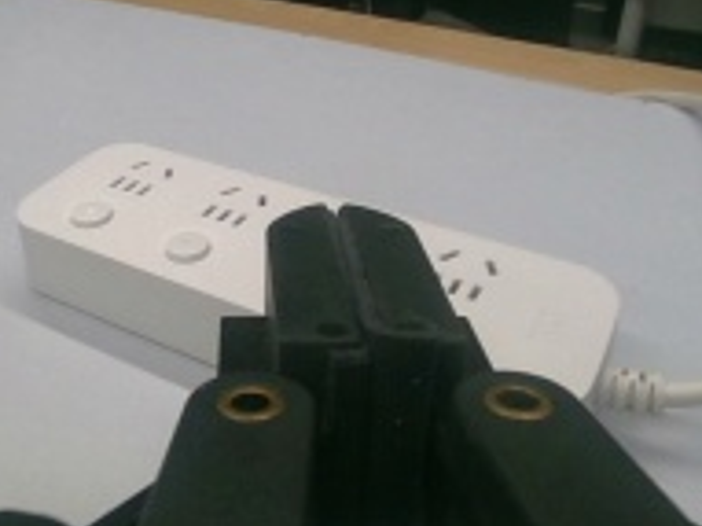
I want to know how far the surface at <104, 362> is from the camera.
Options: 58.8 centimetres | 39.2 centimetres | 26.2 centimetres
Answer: 26.2 centimetres
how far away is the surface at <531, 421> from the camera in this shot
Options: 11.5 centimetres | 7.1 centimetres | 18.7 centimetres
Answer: 7.1 centimetres
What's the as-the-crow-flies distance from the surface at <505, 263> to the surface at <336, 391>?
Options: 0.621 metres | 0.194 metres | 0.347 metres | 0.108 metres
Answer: 0.194 metres
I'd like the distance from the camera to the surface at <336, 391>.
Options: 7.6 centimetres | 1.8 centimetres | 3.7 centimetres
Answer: 7.6 centimetres
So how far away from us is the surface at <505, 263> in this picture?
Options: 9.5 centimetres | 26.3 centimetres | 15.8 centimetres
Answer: 26.3 centimetres
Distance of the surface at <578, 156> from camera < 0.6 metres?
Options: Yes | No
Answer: Yes
